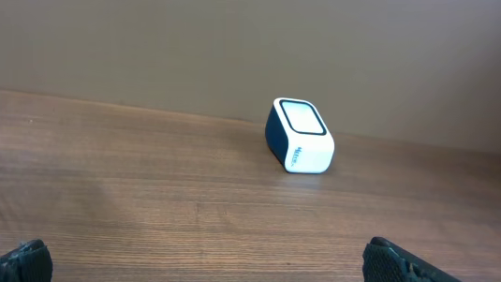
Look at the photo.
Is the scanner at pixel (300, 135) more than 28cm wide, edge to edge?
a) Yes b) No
b
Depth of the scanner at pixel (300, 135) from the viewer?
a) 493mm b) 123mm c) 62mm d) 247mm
a
